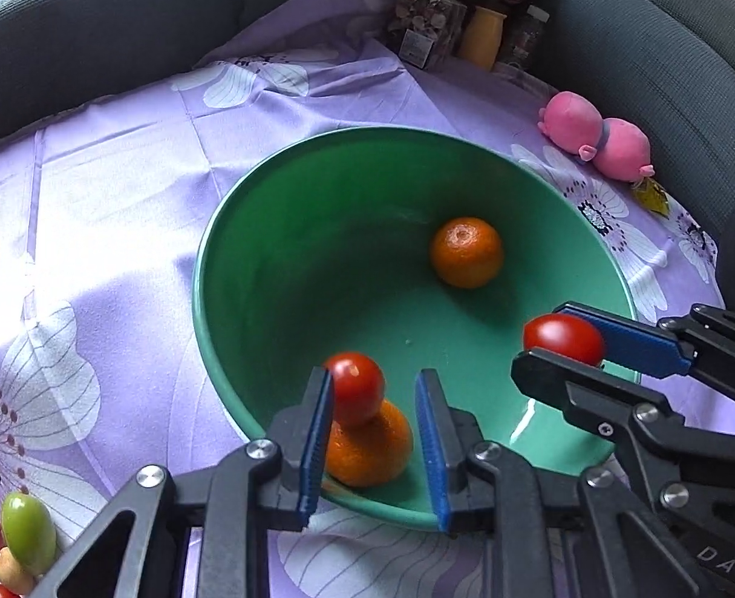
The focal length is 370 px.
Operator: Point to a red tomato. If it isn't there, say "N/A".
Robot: 357,387
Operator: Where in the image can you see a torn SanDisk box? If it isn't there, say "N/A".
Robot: N/A
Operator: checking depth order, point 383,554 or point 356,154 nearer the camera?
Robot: Point 383,554.
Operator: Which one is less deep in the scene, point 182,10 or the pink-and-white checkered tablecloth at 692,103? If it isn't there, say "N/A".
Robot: N/A
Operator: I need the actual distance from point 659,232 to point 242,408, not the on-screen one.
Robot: Approx. 54.6 centimeters.
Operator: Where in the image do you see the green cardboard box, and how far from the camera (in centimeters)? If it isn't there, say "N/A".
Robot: N/A
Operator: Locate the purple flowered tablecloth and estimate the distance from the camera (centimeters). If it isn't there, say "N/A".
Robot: 95,181, 24.2 centimeters
